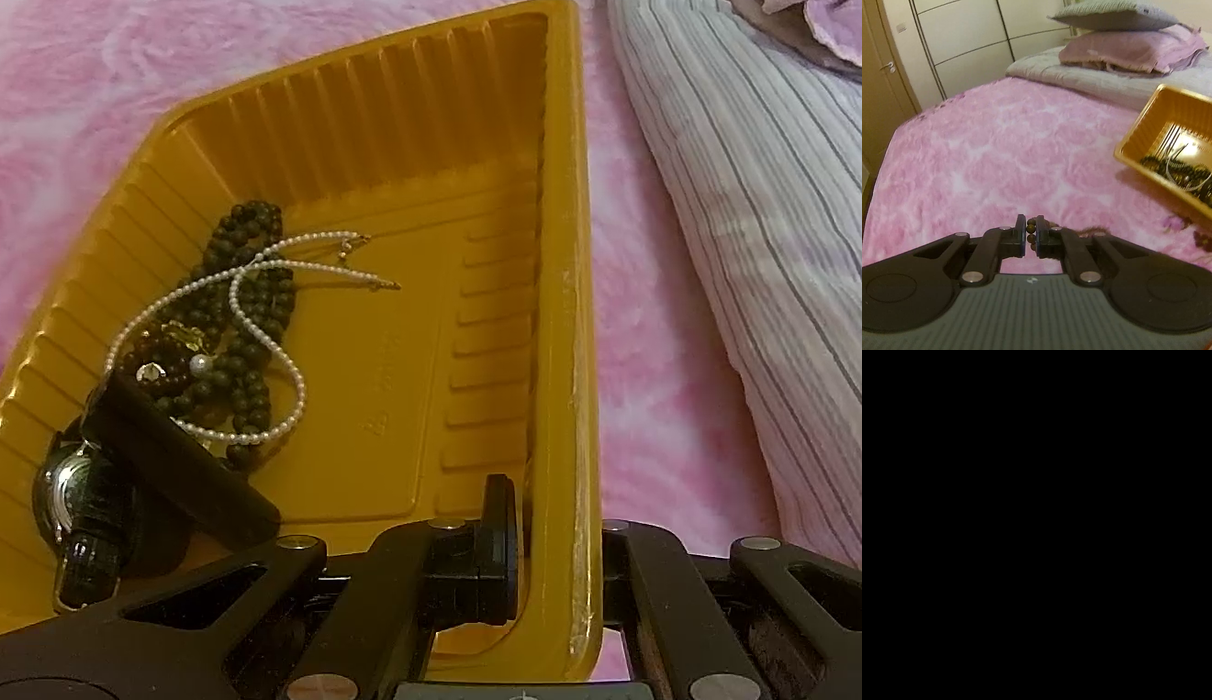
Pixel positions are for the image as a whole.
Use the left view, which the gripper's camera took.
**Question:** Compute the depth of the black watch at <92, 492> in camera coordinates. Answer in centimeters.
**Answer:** 20.6cm

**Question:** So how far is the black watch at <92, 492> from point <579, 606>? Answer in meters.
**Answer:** 0.176m

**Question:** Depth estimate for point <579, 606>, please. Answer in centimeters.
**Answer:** 9.3cm

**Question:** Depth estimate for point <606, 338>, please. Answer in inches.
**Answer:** 12.9in

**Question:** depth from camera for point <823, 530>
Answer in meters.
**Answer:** 0.209m

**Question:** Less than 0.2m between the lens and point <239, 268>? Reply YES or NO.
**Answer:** NO

